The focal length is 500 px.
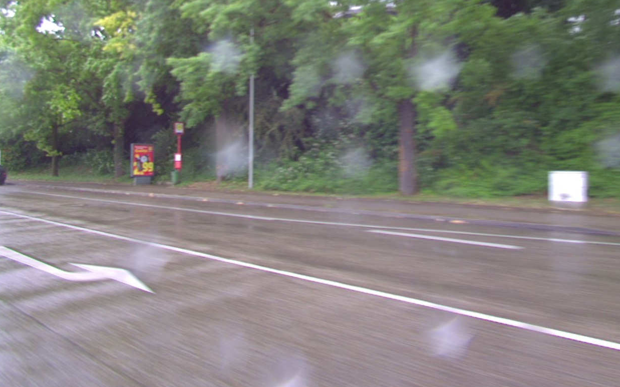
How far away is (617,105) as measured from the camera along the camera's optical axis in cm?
1468

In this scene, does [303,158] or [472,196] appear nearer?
[472,196]

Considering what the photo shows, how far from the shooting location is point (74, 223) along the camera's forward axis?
1221cm

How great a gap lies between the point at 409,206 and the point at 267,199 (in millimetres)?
6361

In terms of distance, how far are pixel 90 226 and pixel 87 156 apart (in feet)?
111

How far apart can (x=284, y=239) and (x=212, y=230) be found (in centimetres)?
1426

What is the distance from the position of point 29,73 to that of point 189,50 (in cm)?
899

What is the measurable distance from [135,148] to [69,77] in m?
5.17

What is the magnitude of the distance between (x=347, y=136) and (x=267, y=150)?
428cm

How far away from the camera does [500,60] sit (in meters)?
18.0

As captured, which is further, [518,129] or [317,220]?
[518,129]

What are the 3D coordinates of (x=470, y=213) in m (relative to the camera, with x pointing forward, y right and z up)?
(13.27, 4.34, -0.52)

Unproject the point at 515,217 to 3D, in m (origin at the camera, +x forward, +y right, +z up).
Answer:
(12.09, 5.09, -0.59)

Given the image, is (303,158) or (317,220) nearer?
(317,220)

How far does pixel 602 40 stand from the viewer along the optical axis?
17.3 m

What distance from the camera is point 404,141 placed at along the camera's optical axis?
21.1 meters

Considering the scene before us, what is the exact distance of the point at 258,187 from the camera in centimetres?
2278

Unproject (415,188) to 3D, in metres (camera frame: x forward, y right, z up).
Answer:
(16.95, 3.61, 0.18)

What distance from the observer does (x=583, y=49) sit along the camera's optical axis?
15.6 metres

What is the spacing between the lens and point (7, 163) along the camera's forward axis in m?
43.3

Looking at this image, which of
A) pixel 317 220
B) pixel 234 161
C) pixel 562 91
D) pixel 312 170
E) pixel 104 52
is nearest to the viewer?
pixel 317 220

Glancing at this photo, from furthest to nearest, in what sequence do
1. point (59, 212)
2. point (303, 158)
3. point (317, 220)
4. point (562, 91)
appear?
point (303, 158) > point (562, 91) > point (59, 212) > point (317, 220)

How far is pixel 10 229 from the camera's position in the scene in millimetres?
11647
